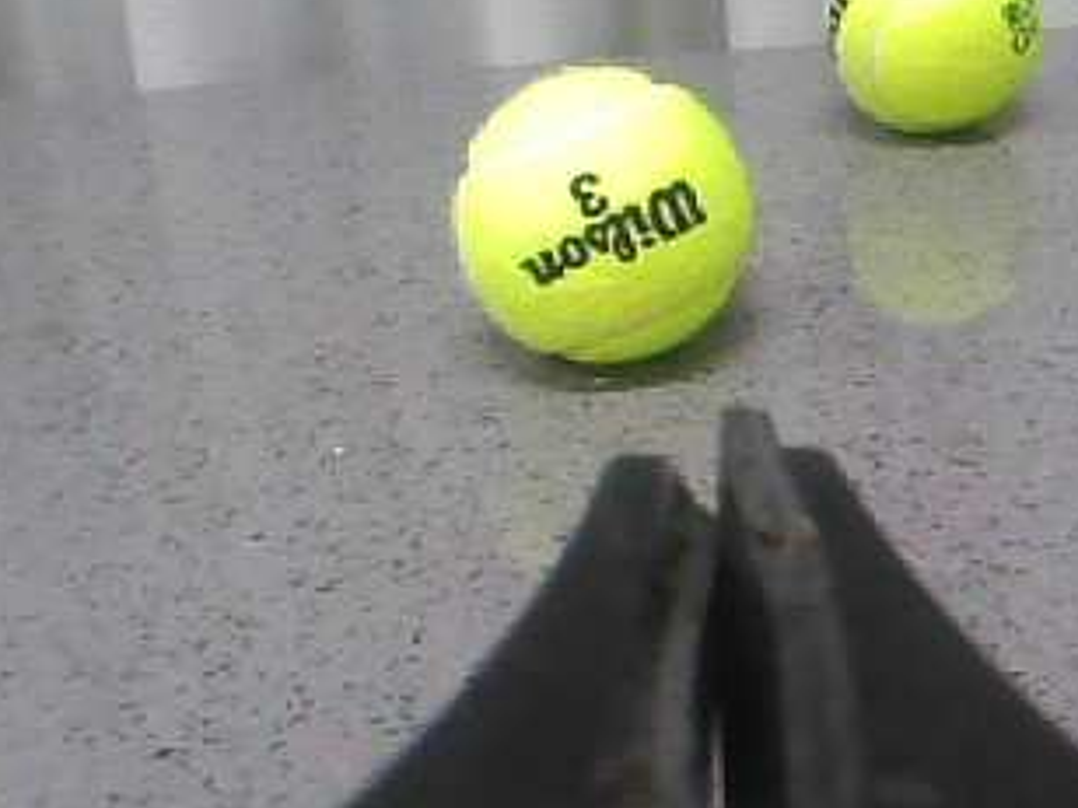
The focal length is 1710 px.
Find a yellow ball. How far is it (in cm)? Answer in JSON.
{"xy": [603, 208], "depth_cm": 36.8}
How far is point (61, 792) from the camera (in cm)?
26.6
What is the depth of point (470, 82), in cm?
65.4
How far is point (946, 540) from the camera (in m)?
0.32
